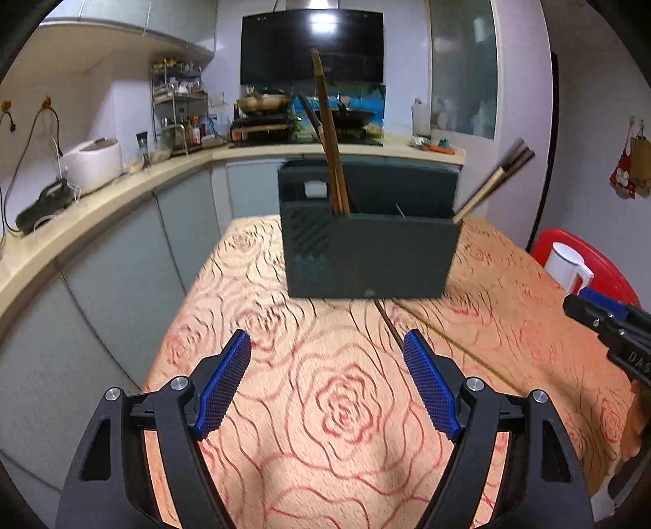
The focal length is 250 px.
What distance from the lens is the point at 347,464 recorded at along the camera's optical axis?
15.0cm

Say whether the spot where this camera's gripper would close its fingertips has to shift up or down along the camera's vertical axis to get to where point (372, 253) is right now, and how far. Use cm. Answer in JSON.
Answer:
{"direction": "up", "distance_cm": 5.4}

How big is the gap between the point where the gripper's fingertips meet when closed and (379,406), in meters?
0.118

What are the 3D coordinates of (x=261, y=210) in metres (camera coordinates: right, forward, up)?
(-0.304, 1.154, 0.287)

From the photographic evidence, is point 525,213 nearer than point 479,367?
No

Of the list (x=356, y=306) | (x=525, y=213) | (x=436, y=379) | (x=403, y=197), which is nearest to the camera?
(x=436, y=379)

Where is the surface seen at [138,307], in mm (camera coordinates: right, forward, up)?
(-547, 585, -111)

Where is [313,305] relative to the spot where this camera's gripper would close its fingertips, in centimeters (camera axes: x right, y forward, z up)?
(-1.3, 17.8, -0.9)

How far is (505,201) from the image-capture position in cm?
80.7

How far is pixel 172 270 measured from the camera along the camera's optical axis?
778mm

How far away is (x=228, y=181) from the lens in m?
1.069

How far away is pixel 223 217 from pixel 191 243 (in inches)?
12.03

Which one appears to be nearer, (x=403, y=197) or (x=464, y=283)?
(x=403, y=197)

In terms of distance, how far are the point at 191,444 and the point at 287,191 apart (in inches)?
9.24

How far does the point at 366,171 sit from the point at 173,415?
27.5cm

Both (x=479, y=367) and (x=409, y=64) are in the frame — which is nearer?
(x=479, y=367)

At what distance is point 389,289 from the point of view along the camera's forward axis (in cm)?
30.7

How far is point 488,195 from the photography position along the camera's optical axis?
22.8cm

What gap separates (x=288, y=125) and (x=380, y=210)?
1.069m

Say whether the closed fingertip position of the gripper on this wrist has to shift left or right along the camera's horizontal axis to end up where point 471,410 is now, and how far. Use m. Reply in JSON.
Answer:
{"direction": "right", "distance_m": 0.044}

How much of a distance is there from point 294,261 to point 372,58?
1467 millimetres

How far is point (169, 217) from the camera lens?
0.744 m

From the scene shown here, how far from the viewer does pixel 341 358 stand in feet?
0.792

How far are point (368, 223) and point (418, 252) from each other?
0.071 m

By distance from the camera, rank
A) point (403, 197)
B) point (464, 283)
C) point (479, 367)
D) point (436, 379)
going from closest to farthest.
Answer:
point (436, 379) → point (479, 367) → point (403, 197) → point (464, 283)

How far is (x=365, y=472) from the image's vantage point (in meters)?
0.144

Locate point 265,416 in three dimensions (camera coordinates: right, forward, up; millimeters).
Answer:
(-51, 186, -126)
